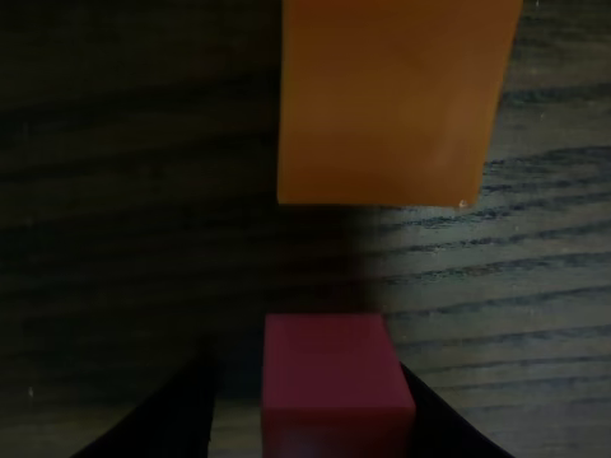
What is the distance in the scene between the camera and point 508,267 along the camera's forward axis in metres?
0.09

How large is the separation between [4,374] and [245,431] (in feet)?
0.19

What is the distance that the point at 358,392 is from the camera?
0.233 ft

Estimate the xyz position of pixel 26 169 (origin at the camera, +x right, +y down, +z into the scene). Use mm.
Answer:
(-52, -11, 74)

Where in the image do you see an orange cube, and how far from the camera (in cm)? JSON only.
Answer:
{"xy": [392, 103], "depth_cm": 4.9}

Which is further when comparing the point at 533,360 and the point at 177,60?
the point at 533,360

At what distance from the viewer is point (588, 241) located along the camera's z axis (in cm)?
8.7

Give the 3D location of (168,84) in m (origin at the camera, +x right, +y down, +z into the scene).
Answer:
(-0.023, -0.025, 0.070)

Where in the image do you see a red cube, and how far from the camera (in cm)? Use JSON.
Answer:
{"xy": [335, 369], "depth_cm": 7.6}

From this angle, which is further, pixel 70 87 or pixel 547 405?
pixel 547 405

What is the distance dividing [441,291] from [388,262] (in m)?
0.01

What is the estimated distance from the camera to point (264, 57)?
0.226 feet

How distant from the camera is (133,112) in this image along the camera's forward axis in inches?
2.80

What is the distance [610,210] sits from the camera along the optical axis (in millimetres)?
84

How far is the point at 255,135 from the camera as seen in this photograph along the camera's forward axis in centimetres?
7.4

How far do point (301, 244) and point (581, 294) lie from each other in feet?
0.21

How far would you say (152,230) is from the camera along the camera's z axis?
0.08 metres

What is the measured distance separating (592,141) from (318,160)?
0.06 m
